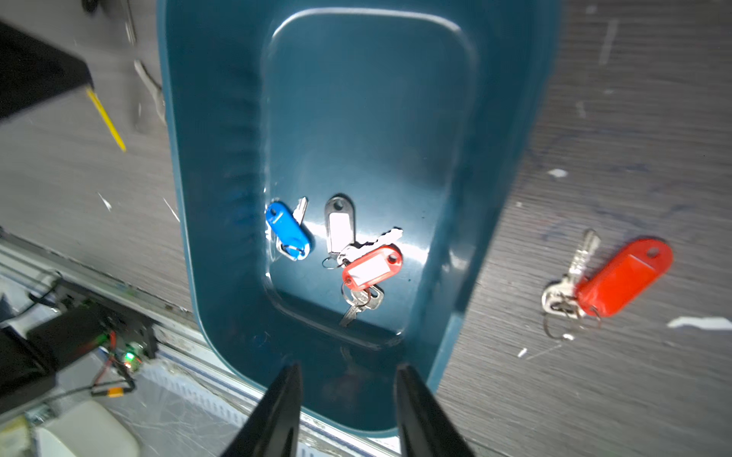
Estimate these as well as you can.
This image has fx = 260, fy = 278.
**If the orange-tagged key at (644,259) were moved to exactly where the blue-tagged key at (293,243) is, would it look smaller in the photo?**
yes

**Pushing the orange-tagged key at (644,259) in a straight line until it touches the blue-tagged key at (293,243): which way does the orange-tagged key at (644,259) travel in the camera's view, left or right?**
left

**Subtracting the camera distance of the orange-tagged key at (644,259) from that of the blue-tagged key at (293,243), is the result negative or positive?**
positive

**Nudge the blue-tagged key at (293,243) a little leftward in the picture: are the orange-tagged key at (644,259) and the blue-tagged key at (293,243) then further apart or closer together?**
further apart

